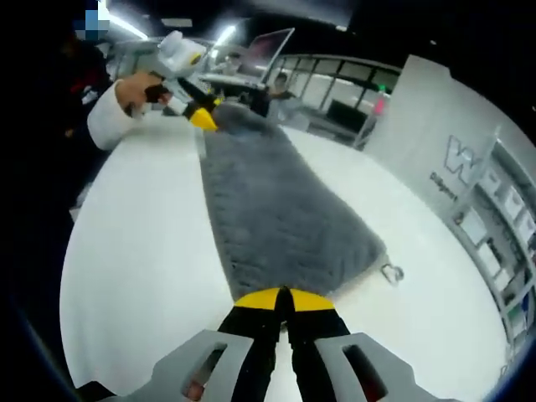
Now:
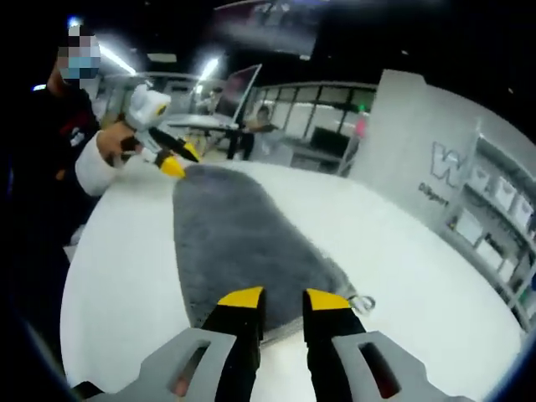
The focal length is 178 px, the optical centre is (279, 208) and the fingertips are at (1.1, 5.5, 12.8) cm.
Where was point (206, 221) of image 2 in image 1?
[243, 172]
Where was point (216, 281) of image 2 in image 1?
[260, 238]
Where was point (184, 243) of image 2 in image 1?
[220, 192]
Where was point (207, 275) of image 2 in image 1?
[249, 230]
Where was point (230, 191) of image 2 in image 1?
[266, 145]
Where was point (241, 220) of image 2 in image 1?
[278, 176]
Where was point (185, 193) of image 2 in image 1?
[221, 140]
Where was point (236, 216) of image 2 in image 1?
[273, 171]
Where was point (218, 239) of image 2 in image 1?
[257, 192]
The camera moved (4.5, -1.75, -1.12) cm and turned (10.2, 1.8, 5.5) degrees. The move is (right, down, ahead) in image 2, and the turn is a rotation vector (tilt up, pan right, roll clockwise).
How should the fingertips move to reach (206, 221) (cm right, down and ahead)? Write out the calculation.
Match in image 1: (243, 172)
Lens distortion: too large to triangulate
Estimated depth ≈ 23.2 cm
Right of the camera ≈ -10.1 cm
Down from the camera ≈ 1.8 cm
From the fingertips = (right, down, depth) − fingertips = (-10.1, 1.8, 23.2) − (1.1, 5.5, 12.8) = (-11.2, -3.7, 10.4) cm
Between the fingers? no
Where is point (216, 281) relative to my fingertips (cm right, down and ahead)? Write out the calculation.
Match in image 1: (260, 238)
Lens distortion: too large to triangulate
Estimated depth ≈ 16.2 cm
Right of the camera ≈ -6.4 cm
Down from the camera ≈ 7.5 cm
From the fingertips = (right, down, depth) − fingertips = (-6.4, 7.5, 16.2) − (1.1, 5.5, 12.8) = (-7.5, 2.0, 3.4) cm
Between the fingers? no
